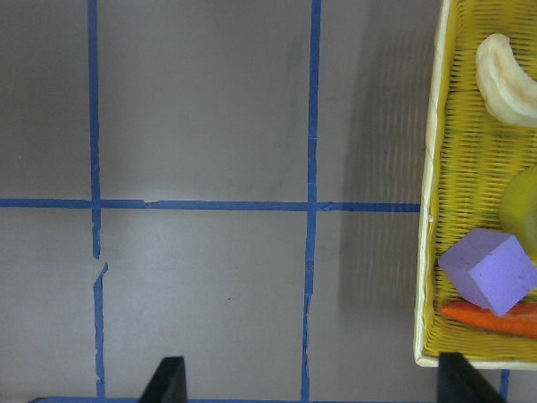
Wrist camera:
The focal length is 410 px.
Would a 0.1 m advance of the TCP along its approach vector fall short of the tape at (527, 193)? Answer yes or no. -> Yes
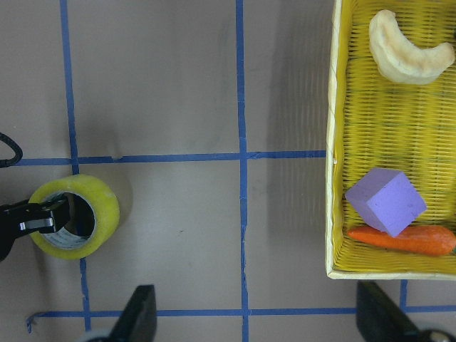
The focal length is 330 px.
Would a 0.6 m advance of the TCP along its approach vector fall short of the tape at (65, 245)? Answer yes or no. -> No
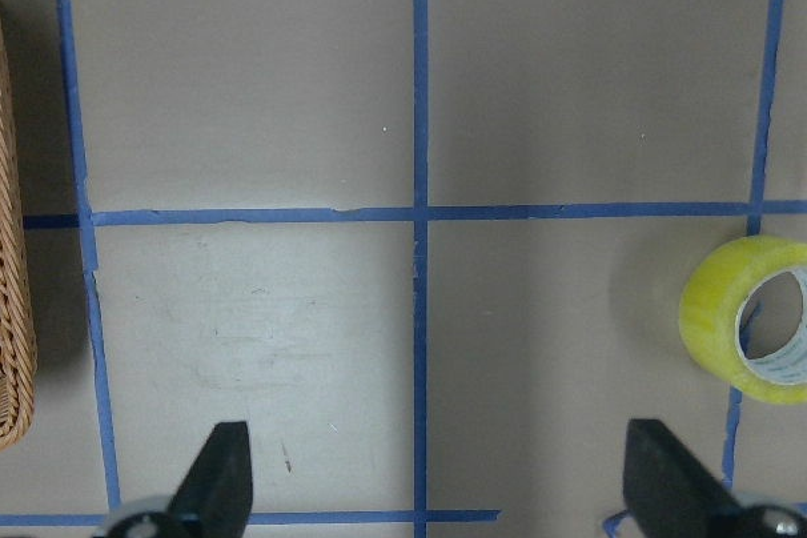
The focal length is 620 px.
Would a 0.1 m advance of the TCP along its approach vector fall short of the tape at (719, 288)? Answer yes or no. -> Yes
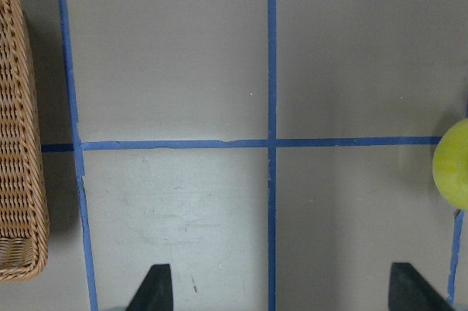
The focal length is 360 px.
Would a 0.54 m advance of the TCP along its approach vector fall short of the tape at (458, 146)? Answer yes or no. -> No
